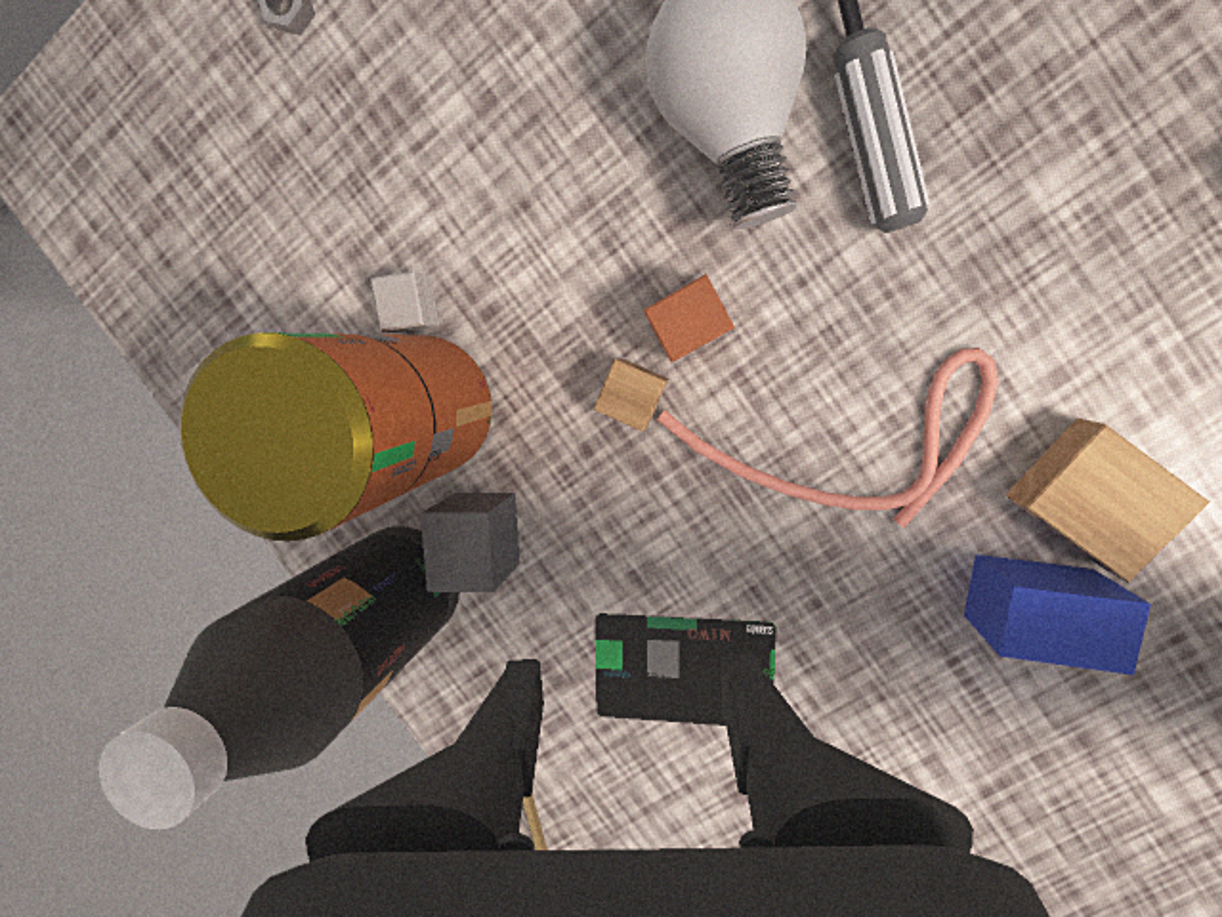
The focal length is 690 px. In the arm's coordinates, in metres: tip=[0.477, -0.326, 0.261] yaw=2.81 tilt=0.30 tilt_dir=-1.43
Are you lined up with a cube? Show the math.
Cube: pixel (631, 394)
Where the gripper would land: (679, 498)
Error right in the picture ~ -0.019 m
Error up in the picture ~ 0.051 m
Picture right, in the arm's axes = (cos(yaw), sin(yaw)) = (cos(2.81), sin(2.81)) = (-0.946, 0.326)
Picture up, in the arm's axes = (-sin(yaw), cos(yaw)) = (-0.326, -0.946)
Move = error right * picture right + error up * picture up = -0.019 * (-0.946, 0.326) + 0.051 * (-0.326, -0.946) = (0.001, -0.054) m
Goal = tip + move = (0.477, -0.326) + (0.001, -0.054) = (0.478, -0.380) m
Length of the move = sqrt(0.001**2 + (-0.054)**2) = 0.054 m
Lined up (within 0.02 m)? 0.054 >= 0.02, so no
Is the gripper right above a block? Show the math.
Block: pixel (688, 318)
Where the gripper would land: (679, 498)
Error right in the picture ~ 0.007 m
Error up in the picture ~ 0.082 m
Picture right, in the arm's axes = (cos(yaw), sin(yaw)) = (cos(2.81), sin(2.81)) = (-0.946, 0.326)
Picture up, in the arm's axes = (-sin(yaw), cos(yaw)) = (-0.326, -0.946)
Move = error right * picture right + error up * picture up = 0.007 * (-0.946, 0.326) + 0.082 * (-0.326, -0.946) = (-0.033, -0.075) m
Goal = tip + move = (0.477, -0.326) + (-0.033, -0.075) = (0.444, -0.401) m
Length of the move = sqrt((-0.033)**2 + (-0.075)**2) = 0.082 m
Lined up (within 0.02 m)? 0.082 >= 0.02, so no
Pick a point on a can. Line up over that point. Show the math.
Can: pixel (327, 425)
Where the gripper would land: (679, 498)
Error right in the picture ~ -0.098 m
Error up in the picture ~ 0.051 m
Picture right, in the arm's axes = (cos(yaw), sin(yaw)) = (cos(2.81), sin(2.81)) = (-0.946, 0.326)
Picture up, in the arm's axes = (-sin(yaw), cos(yaw)) = (-0.326, -0.946)
Move = error right * picture right + error up * picture up = -0.098 * (-0.946, 0.326) + 0.051 * (-0.326, -0.946) = (0.076, -0.080) m
Goal = tip + move = (0.477, -0.326) + (0.076, -0.080) = (0.553, -0.406) m
Length of the move = sqrt(0.076**2 + (-0.080)**2) = 0.110 m
Lined up before the move (within 0.02 m)? 0.110 >= 0.02, so no
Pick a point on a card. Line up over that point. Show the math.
Card: pixel (673, 665)
Where the gripper would land: (679, 498)
Error right in the picture ~ -0.004 m
Error up in the picture ~ -0.082 m
Picture right, in the arm's axes = (cos(yaw), sin(yaw)) = (cos(2.81), sin(2.81)) = (-0.946, 0.326)
Picture up, in the arm's axes = (-sin(yaw), cos(yaw)) = (-0.326, -0.946)
Move = error right * picture right + error up * picture up = -0.004 * (-0.946, 0.326) + (-0.082) * (-0.326, -0.946) = (0.031, 0.076) m
Goal = tip + move = (0.477, -0.326) + (0.031, 0.076) = (0.508, -0.250) m
Length of the move = sqrt(0.031**2 + 0.076**2) = 0.082 m
Lined up before the move (within 0.02 m)? 0.082 >= 0.02, so no
